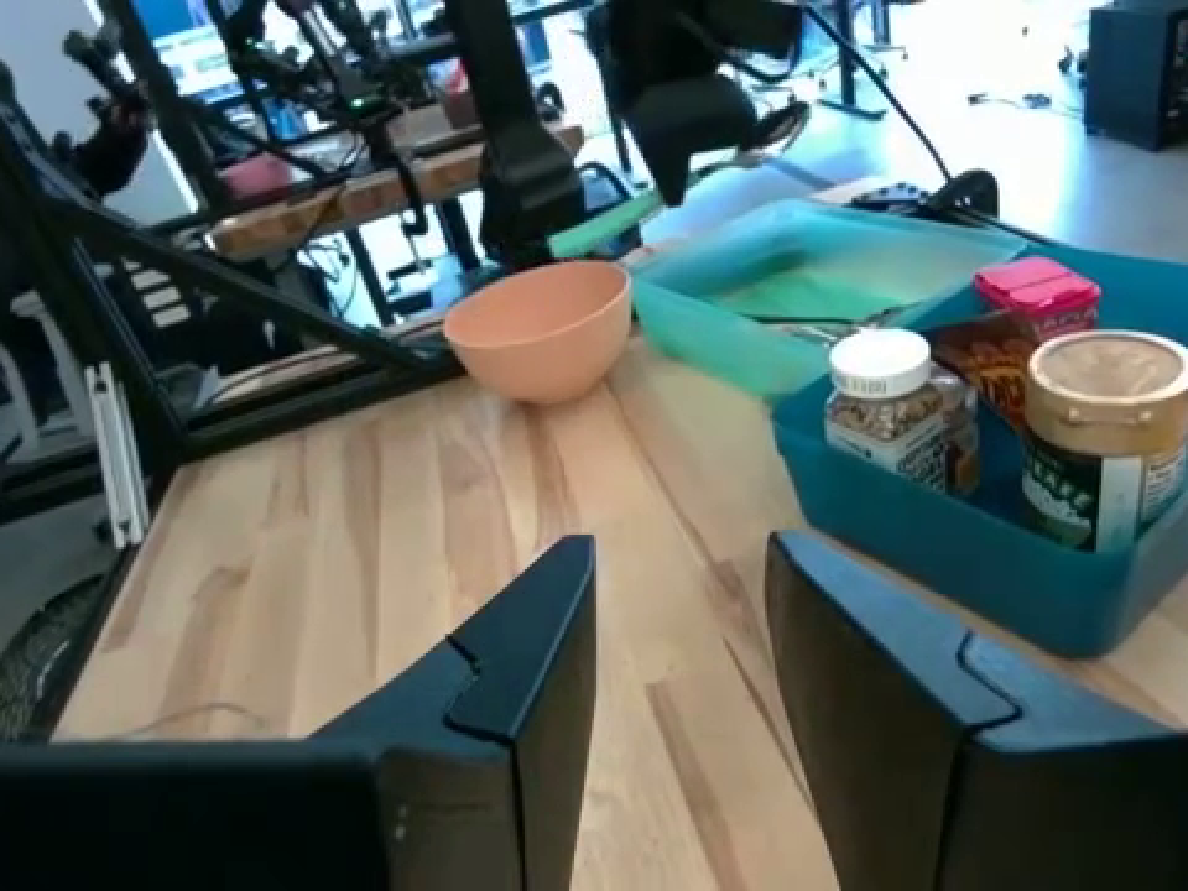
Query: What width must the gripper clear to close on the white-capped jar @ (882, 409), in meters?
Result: 0.070
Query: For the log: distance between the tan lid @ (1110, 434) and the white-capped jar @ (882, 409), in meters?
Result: 0.092
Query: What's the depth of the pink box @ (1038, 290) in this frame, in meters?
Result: 0.436
